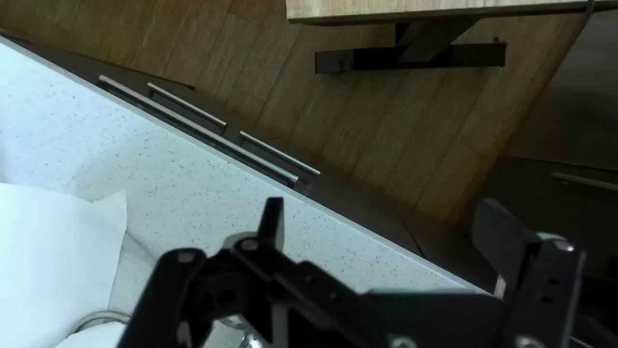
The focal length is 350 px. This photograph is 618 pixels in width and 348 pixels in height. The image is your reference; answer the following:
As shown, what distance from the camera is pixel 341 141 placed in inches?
52.73

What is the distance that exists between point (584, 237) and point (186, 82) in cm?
131.2

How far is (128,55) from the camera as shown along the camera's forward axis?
54.74 inches

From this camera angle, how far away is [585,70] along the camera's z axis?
104.7 centimetres

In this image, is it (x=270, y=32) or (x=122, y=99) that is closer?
(x=122, y=99)

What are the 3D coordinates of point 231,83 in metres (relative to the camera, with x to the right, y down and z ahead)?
(-0.301, -0.350, 1.358)

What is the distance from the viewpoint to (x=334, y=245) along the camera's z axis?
0.446 m

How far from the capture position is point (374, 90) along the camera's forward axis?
1.309 meters

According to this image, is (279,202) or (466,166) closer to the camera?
(279,202)

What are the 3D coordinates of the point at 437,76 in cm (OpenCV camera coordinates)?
(45.9, -35.6, 128.0)

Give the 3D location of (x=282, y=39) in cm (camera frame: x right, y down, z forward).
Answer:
(-10.6, -50.4, 132.1)

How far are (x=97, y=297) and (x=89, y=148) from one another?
20.5cm

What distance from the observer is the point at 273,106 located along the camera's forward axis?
1351mm

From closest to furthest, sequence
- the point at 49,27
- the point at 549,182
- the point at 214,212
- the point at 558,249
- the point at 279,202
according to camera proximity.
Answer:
the point at 558,249 → the point at 279,202 → the point at 214,212 → the point at 549,182 → the point at 49,27

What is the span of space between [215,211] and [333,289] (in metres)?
0.389

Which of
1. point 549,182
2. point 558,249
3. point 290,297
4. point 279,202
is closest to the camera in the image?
point 290,297

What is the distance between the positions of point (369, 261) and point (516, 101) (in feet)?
3.644

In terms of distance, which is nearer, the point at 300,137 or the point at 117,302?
the point at 117,302

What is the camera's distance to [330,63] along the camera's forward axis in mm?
1225

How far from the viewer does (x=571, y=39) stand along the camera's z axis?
1218 mm

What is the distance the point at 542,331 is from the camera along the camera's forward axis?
0.074 meters

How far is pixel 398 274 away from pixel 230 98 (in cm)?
109.7

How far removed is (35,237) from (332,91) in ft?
3.419
